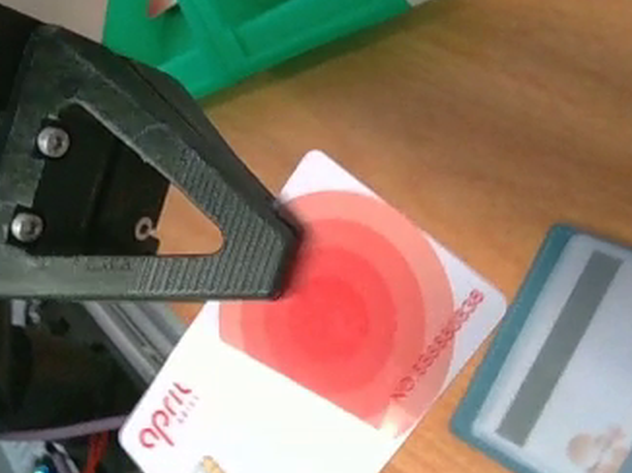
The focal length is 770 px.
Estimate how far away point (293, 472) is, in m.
0.158
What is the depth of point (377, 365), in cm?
15.1
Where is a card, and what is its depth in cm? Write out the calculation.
Location: (284, 400)
Edges: (203, 310), (389, 457)
Size in the image = √((389 − 203)² + (457 − 310)²) = 237 px
Real size ≈ 5.2 cm
Depth = focal length × real size / size in the image = 770 × 5.2 / 237 = 16.9 cm
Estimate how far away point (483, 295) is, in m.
0.141
